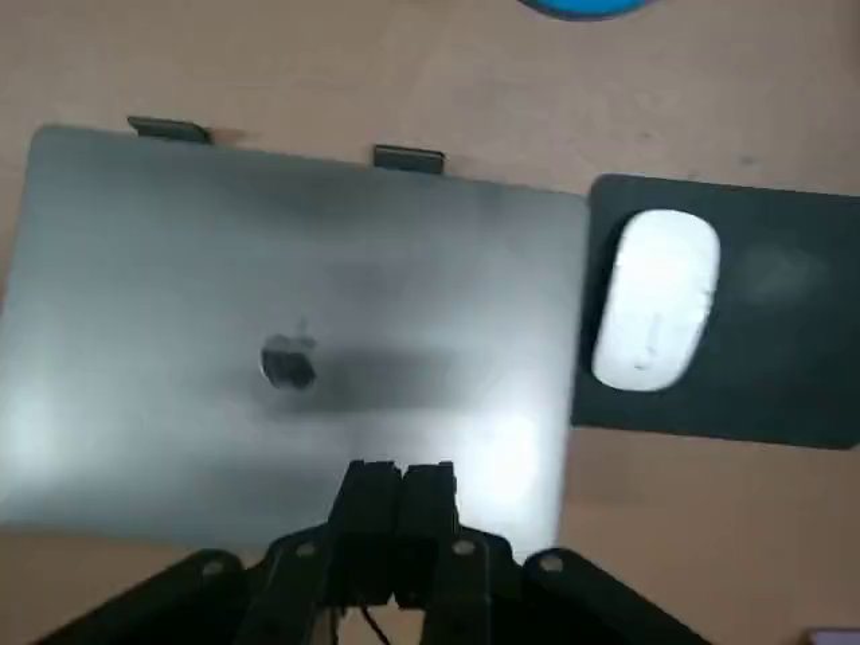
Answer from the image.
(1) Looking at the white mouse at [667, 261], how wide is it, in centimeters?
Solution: 6.0 centimeters
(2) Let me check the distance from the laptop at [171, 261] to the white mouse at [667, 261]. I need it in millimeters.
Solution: 272 millimeters
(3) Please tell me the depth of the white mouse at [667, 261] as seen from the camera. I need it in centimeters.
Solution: 29.3 centimeters
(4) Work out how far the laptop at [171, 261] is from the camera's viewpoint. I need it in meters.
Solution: 0.274 meters
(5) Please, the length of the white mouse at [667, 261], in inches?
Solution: 4.3 inches
